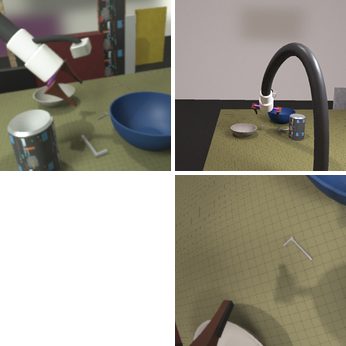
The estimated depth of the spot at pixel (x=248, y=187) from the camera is 22 centimeters.
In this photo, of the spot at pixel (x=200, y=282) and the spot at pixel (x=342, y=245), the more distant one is the spot at pixel (x=200, y=282).
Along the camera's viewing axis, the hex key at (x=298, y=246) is 18 centimeters out.
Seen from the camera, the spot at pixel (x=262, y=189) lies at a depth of 21 centimeters.
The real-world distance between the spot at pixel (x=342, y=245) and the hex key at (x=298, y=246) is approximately 5 centimeters.
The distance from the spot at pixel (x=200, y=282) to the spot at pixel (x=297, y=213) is 18 centimeters.
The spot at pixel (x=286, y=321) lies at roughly 18 centimeters from the camera.
